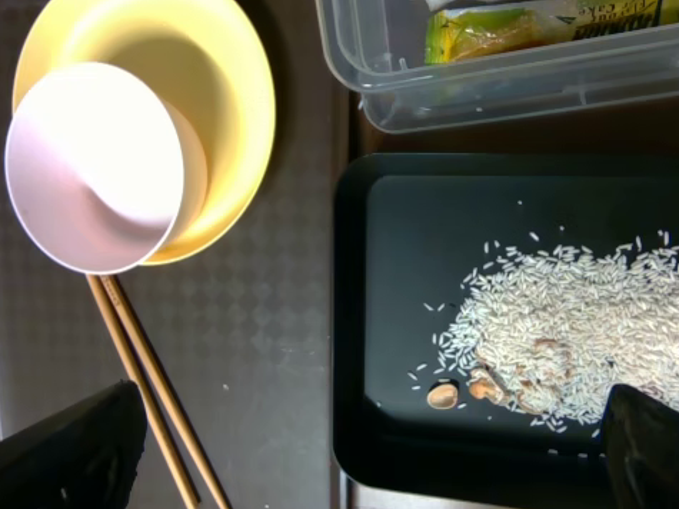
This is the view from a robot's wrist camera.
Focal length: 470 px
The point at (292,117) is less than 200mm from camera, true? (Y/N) N.
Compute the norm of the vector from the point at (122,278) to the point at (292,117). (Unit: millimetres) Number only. 165
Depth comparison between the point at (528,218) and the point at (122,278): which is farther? point at (122,278)
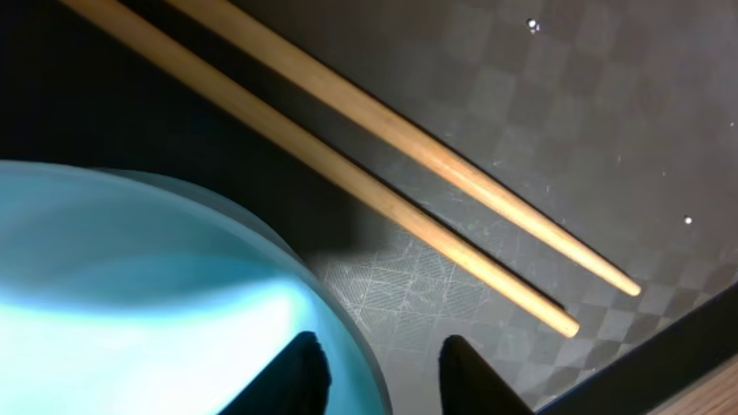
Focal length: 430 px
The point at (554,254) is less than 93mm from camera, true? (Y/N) N.
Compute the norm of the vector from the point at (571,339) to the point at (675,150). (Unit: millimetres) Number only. 71
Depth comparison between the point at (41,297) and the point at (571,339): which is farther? point at (571,339)
